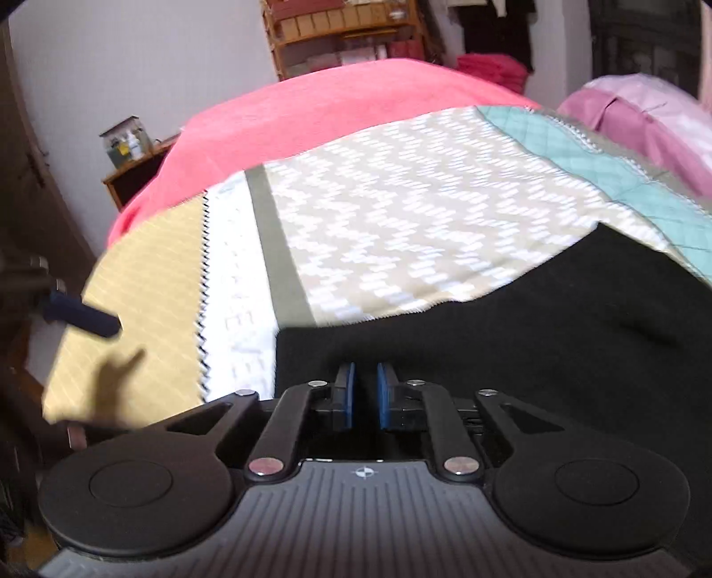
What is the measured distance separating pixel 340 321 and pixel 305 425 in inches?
5.33

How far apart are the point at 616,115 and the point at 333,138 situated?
0.763 m

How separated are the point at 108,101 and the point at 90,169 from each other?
0.424 m

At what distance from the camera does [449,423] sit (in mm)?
72

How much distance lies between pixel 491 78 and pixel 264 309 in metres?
1.903

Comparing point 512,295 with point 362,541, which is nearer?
point 362,541

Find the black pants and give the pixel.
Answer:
[512,320]

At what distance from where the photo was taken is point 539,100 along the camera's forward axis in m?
1.503

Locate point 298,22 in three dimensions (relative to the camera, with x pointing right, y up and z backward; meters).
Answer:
(-0.287, 1.209, -1.131)

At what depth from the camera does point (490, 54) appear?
1487 mm

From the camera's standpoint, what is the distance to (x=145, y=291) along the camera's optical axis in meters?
0.251

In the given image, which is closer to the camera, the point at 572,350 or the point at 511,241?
the point at 572,350

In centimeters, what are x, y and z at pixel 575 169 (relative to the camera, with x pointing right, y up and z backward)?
(22.6, 12.7, -28.5)

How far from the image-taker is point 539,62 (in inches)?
53.56

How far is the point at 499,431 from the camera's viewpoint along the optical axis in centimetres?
6.7

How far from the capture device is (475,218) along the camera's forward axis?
268 mm

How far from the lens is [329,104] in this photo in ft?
1.309

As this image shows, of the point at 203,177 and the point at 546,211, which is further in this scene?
the point at 203,177
